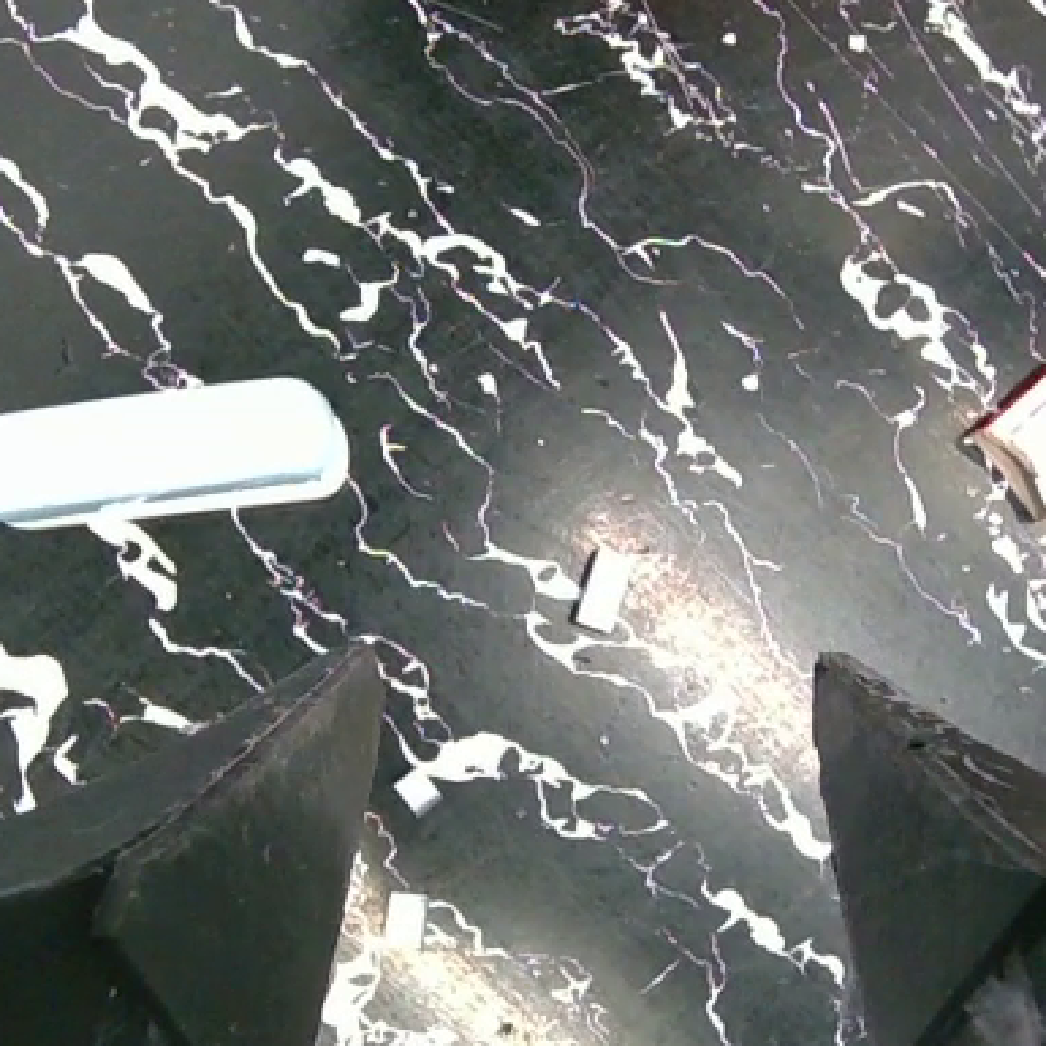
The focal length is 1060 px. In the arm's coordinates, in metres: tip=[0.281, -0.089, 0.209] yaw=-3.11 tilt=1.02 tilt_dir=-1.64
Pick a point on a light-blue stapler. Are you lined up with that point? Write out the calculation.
Light-blue stapler: pixel (142, 455)
Spot straight below the gripper: (499, 687)
Error right in the image ≈ -0.101 m
Error up in the image ≈ 0.061 m
Image right, in the arm's axes = (cos(yaw), sin(yaw)) = (cos(-3.11), sin(-3.11)) = (-1.000, -0.032)
Image up, in the arm's axes = (-sin(yaw), cos(yaw)) = (0.032, -1.000)
Move = error right × image right + error up × image up = -0.101 × (-1.000, -0.032) + 0.061 × (0.032, -1.000) = (0.103, -0.058) m
New position = tip + move = (0.281, -0.089) + (0.103, -0.058) = (0.384, -0.147) m
Distance to move = √(0.103² + (-0.058)²) = 0.118 m
Lined up (within 0.02 m)? 0.118 ≥ 0.02, so no
